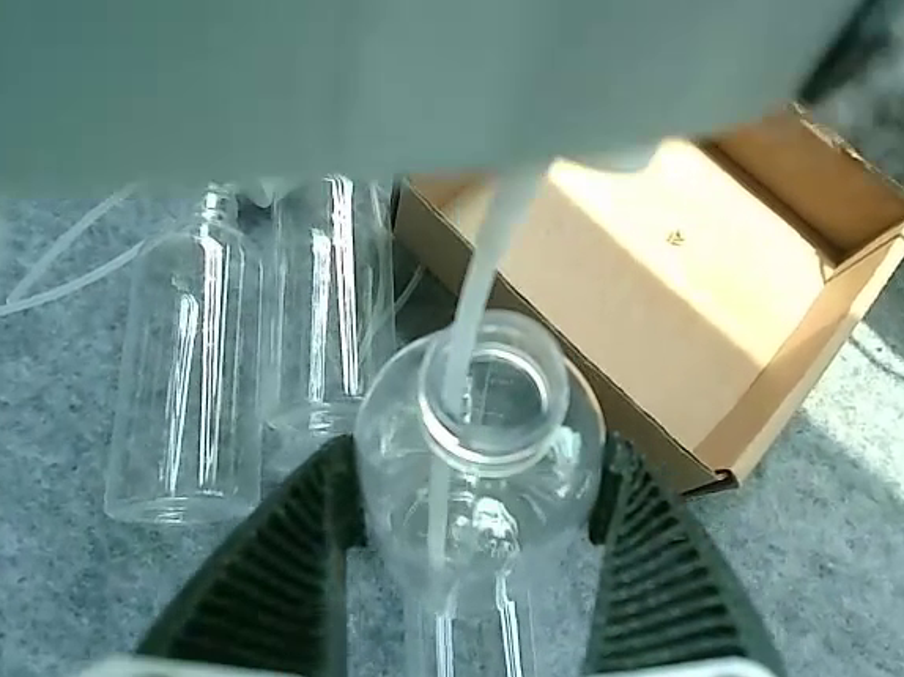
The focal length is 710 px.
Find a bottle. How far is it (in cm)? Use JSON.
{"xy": [186, 443], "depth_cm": 23.3}
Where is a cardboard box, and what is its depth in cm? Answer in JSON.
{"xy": [703, 281], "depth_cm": 30.0}
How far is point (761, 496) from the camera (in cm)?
26.7
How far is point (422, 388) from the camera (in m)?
0.110
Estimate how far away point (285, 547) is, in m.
0.097
